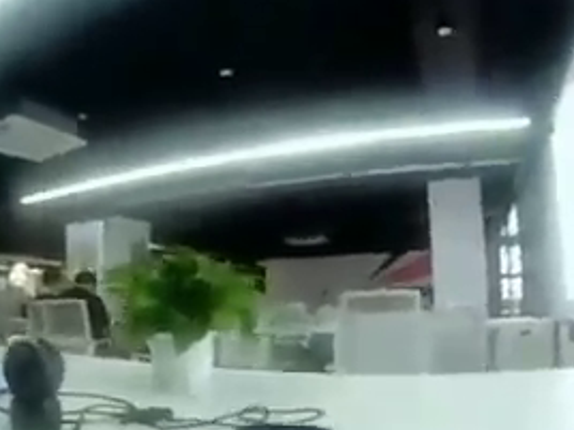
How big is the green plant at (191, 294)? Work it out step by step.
Real span ≈ 28.4 cm
Edges: (123, 313), (252, 278)
Span in the image = sqrt((252 - 123)^2 + (313 - 278)^2) = 134 px
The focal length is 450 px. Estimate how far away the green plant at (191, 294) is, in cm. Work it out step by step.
Distance from the camera = focal length * real span / span in the image = 450 * 28.4 / 134 = 95.4 cm
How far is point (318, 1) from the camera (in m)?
2.41
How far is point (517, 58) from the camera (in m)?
2.98
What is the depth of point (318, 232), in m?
5.36
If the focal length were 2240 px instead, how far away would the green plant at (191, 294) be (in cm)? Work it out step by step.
Distance from the camera = focal length * real span / span in the image = 2240 * 28.4 / 134 = 474.7 cm
